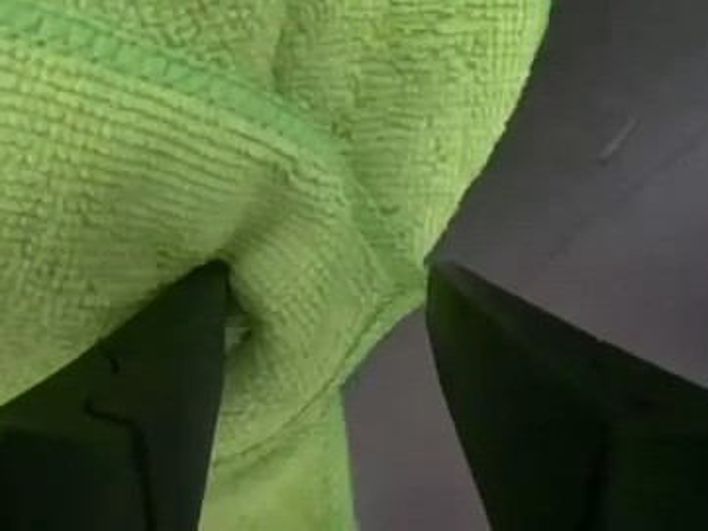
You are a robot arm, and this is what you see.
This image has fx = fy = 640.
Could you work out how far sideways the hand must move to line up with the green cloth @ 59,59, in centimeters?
left 3.8
